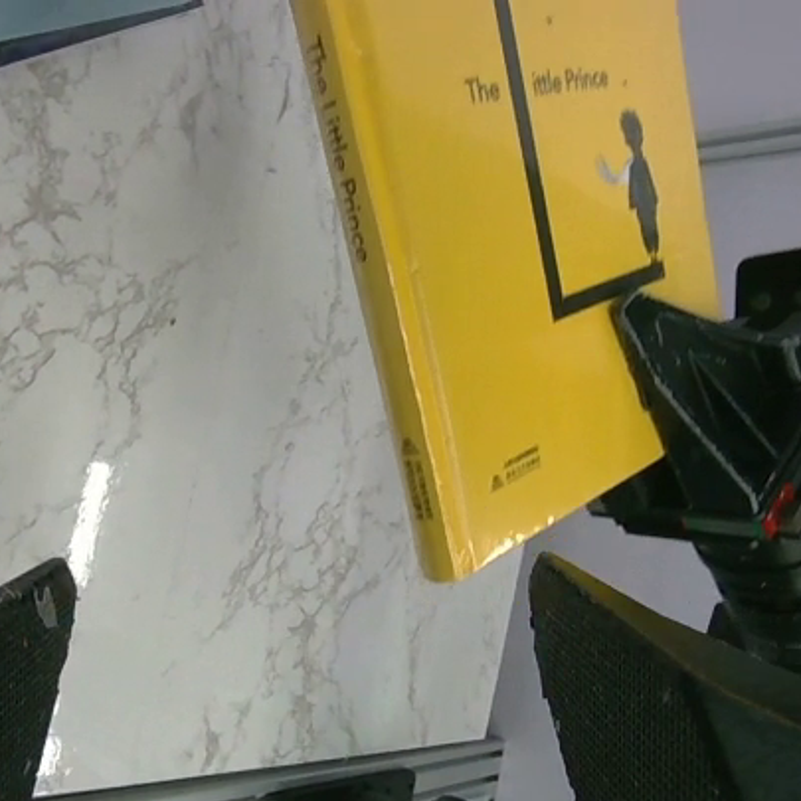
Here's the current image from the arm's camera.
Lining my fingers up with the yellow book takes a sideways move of 5.9 cm to the right.
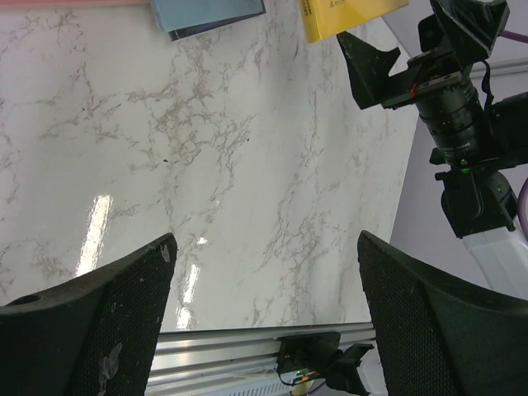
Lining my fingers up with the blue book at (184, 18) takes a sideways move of 9.1 cm to the left.
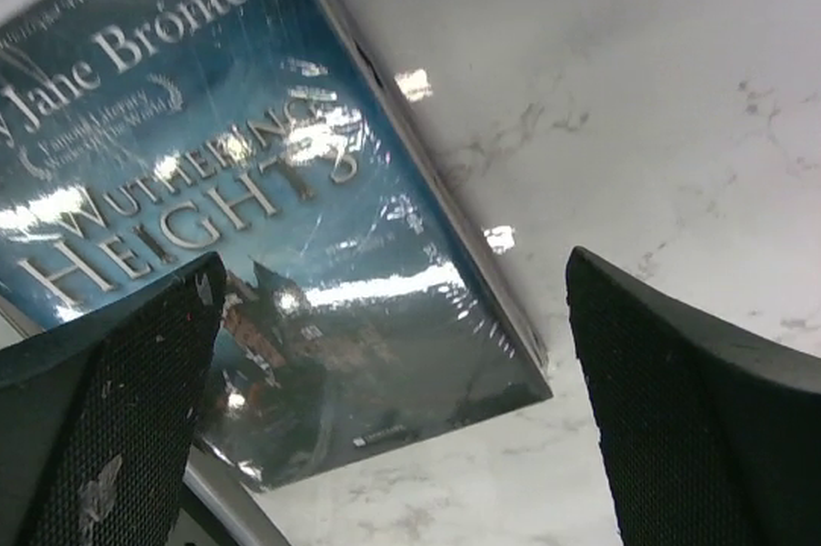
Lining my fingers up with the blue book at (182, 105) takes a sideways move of 5.8 cm to the left.
